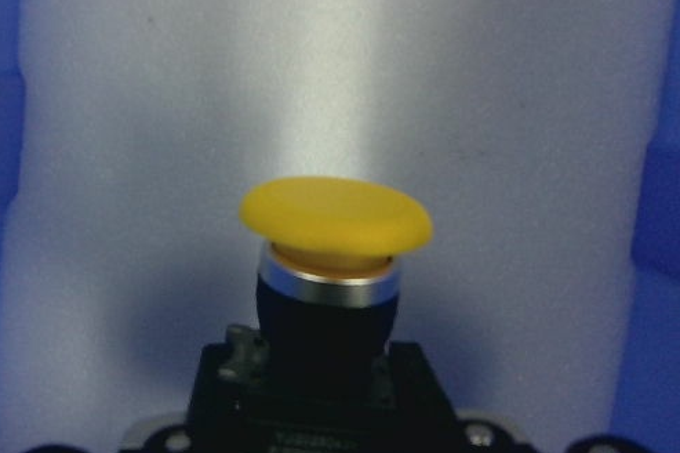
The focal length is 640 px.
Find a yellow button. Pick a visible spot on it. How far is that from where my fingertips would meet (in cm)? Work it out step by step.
Where the fingertips would meet: at (310, 383), depth: about 16.0 cm
Yellow button: at (345, 221), depth: about 14.0 cm
Forward = object depth - fingertip depth = 14.0 - 16.0 = -2.0 cm
Right of the fingertips: about 0.6 cm
Down from the fingertips: about -4.2 cm
Distance = sqrt(forward^2 + right^2 + down^2) = sqrt((-2.0)^2 + 0.6^2 + (-4.2)^2) = 4.7 cm
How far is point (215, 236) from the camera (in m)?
0.178
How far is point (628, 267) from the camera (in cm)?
18.0
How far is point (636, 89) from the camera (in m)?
0.175
